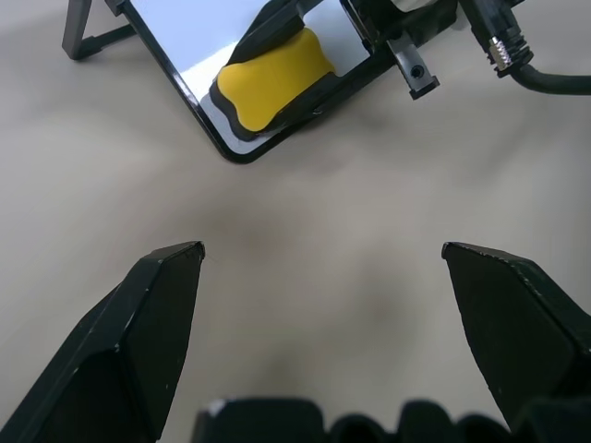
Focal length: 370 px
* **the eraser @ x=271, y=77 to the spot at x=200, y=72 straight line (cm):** 3.8
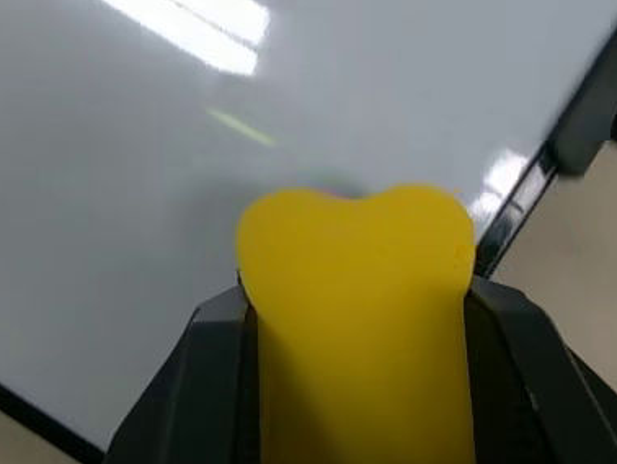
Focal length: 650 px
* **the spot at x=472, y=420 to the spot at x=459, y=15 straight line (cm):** 7.6
